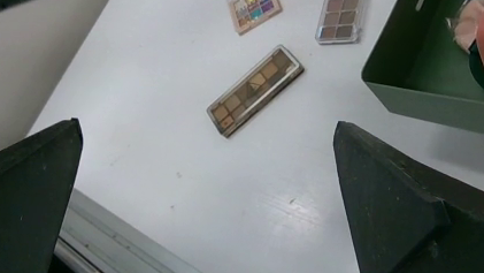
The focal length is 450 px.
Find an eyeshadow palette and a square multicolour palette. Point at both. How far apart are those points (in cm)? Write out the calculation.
Eyeshadow palette: pixel (279, 68), depth ≈ 55.7 cm
Square multicolour palette: pixel (256, 5), depth ≈ 64.2 cm
Offset across the image ≈ 9.3 cm
Depth offset = 64.2 - 55.7 = 8.5 cm
Distance = √(offset across the image² + depth offset²) = √(9.3² + 8.5²) = 12.6 cm
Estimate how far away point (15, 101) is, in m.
0.86
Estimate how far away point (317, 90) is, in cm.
51.7
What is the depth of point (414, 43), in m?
0.37
